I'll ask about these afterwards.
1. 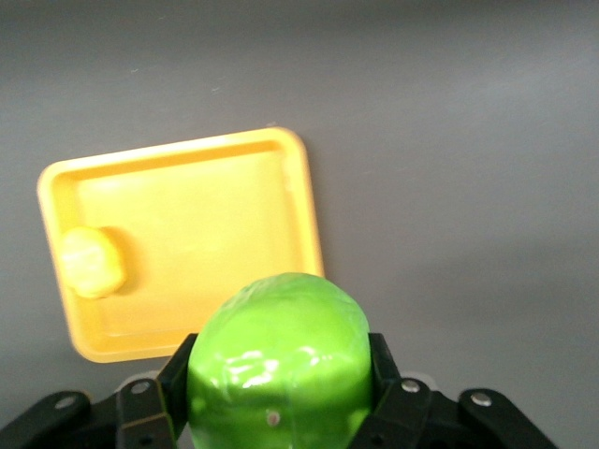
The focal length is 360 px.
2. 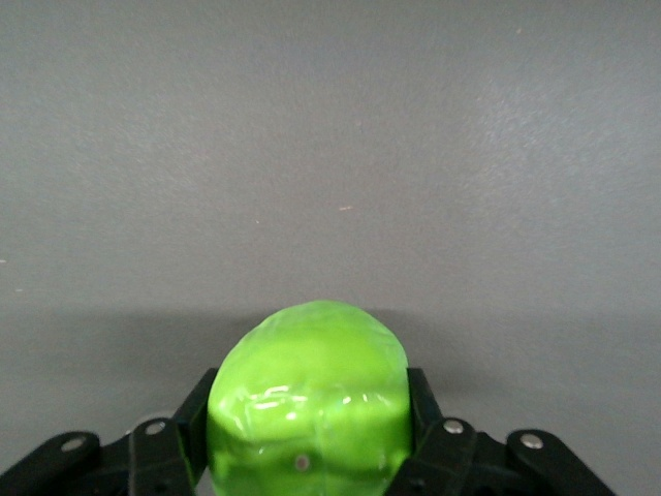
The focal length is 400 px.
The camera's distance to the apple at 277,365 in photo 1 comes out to 4.5 in.
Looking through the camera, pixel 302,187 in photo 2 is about 7.8 in away.
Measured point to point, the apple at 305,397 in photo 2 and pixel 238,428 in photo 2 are 0.9 in apart.
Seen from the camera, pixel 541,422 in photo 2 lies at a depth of 7.7 in.
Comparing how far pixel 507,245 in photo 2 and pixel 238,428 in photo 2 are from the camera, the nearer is pixel 238,428 in photo 2.
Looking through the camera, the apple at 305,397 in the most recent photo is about 4.8 in away.
